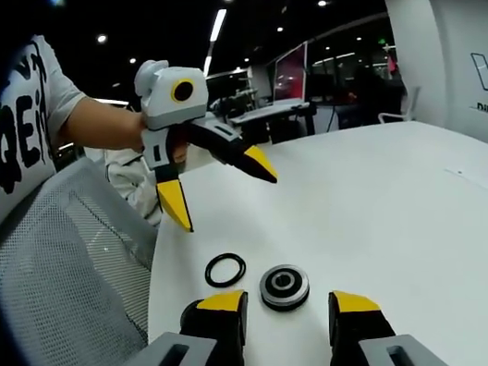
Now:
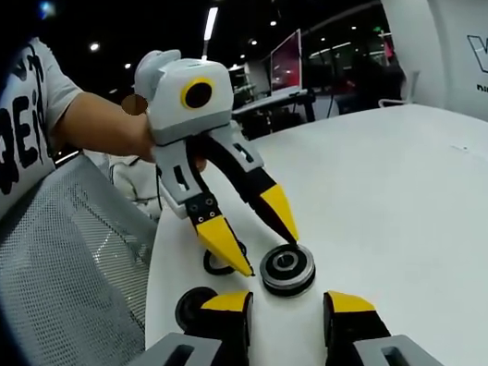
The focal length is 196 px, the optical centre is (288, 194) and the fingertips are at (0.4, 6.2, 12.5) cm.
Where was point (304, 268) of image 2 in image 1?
[299, 288]
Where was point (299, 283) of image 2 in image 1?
[295, 301]
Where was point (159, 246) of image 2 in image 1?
[160, 253]
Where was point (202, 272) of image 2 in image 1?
[204, 283]
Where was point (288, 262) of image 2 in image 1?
[285, 282]
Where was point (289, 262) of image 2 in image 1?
[286, 282]
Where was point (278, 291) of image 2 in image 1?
[276, 307]
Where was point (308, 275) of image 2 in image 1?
[303, 294]
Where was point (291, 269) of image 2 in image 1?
[288, 288]
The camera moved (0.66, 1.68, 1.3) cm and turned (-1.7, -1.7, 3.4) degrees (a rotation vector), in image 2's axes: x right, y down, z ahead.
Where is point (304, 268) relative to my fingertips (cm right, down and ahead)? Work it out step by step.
In image 1: (299, 288)
Lens distortion: too large to triangulate
Estimated depth ≈ 13.4 cm
Right of the camera ≈ 1.1 cm
Down from the camera ≈ 5.3 cm
Offset = (right, down, depth) - fingertips = (1.1, 5.3, 13.4) - (0.4, 6.2, 12.5) = (0.7, -0.9, 0.9) cm
Would the fingertips close on that exact spot? maybe
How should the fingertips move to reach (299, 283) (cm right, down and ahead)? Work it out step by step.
In image 1: (295, 301)
Lens distortion: too large to triangulate
Estimated depth ≈ 12.8 cm
Right of the camera ≈ 0.8 cm
Down from the camera ≈ 6.3 cm
Offset = (right, down, depth) - fingertips = (0.8, 6.3, 12.8) - (0.4, 6.2, 12.5) = (0.4, 0.1, 0.3) cm
Would the fingertips close on that exact spot? yes
